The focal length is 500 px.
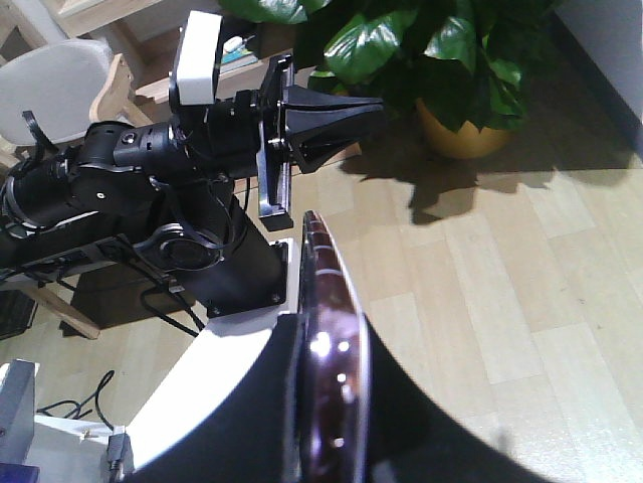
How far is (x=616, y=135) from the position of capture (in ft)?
4.764

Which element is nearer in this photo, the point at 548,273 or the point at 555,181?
the point at 548,273

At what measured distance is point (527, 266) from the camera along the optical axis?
1.309m

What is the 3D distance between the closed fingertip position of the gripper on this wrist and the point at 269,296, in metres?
0.381

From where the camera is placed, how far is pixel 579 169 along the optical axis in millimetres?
1428

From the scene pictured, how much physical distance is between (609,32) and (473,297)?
31.69 inches

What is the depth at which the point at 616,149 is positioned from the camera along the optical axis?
1426 mm

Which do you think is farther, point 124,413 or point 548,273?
point 124,413

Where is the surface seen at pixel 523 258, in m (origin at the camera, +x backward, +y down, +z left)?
(-1.327, 0.073, -0.540)

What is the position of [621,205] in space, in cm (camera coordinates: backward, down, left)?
(-132.2, -6.7, -79.6)

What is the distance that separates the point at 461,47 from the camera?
40.29 inches

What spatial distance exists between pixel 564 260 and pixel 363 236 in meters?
0.564

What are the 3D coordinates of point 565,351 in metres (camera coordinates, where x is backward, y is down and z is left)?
(-1.155, 0.279, -0.564)

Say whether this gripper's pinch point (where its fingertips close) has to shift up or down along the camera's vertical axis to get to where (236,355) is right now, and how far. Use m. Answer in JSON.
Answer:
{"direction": "down", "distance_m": 0.104}

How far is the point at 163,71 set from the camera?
163.3cm

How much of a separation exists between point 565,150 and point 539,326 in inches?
22.92

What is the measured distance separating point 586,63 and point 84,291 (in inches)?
73.54

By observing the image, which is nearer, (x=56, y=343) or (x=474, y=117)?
(x=474, y=117)

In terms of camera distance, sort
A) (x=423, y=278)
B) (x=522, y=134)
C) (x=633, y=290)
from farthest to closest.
(x=522, y=134)
(x=423, y=278)
(x=633, y=290)

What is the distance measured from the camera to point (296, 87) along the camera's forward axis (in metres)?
0.373

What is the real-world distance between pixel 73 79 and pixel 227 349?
1.161 meters

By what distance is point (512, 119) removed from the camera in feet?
4.150

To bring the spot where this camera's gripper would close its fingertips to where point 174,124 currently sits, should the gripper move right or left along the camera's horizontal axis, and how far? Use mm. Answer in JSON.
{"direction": "left", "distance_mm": 106}

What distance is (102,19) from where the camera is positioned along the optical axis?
1347mm

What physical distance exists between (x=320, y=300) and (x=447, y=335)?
48.75 inches

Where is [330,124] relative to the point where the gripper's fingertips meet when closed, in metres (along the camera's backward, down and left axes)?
(-0.232, -0.106, -0.006)

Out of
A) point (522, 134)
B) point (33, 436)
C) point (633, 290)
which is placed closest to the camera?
point (33, 436)
